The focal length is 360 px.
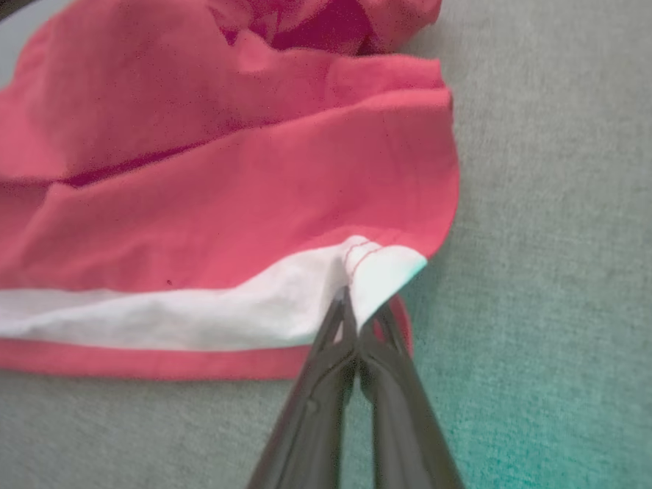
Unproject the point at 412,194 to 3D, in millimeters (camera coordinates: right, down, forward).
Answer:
(28, -16, 118)

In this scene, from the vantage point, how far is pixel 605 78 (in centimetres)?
14.9

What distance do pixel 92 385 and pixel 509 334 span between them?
157 millimetres

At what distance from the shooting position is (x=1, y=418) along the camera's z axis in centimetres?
15.3

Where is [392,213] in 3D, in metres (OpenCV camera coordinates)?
(0.023, -0.010, 0.122)

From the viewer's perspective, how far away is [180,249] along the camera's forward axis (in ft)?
0.48

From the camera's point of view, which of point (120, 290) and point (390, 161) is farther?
point (120, 290)

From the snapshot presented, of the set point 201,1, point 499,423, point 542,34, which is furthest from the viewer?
point 542,34

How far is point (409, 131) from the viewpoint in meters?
0.11

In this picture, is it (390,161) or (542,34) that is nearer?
(390,161)

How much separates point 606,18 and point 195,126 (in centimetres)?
20.3

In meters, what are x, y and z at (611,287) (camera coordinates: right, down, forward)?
(0.090, 0.014, 0.106)

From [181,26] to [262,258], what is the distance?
0.08m

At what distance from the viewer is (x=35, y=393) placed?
0.499 ft

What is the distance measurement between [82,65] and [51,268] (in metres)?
0.08

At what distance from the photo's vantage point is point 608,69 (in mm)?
151

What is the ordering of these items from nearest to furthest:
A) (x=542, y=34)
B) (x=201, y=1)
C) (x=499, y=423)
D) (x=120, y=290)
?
1. (x=499, y=423)
2. (x=201, y=1)
3. (x=120, y=290)
4. (x=542, y=34)

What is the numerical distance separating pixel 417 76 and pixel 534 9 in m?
0.11

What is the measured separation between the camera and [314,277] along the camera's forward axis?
0.12 meters

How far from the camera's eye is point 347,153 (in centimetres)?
12.0

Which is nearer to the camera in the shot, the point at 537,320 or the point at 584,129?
the point at 537,320

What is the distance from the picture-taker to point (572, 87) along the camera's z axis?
0.15 m

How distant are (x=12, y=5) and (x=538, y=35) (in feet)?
7.89
